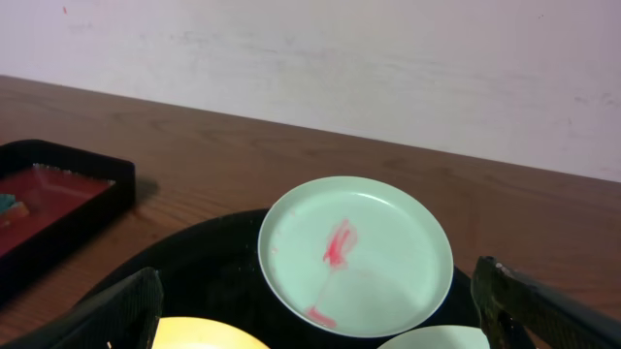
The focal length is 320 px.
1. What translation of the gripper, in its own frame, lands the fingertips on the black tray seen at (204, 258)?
Left 10.2 centimetres, down 13.3 centimetres and forward 17.3 centimetres
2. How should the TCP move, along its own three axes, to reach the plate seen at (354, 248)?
Right 4.7 centimetres, down 13.2 centimetres and forward 18.8 centimetres
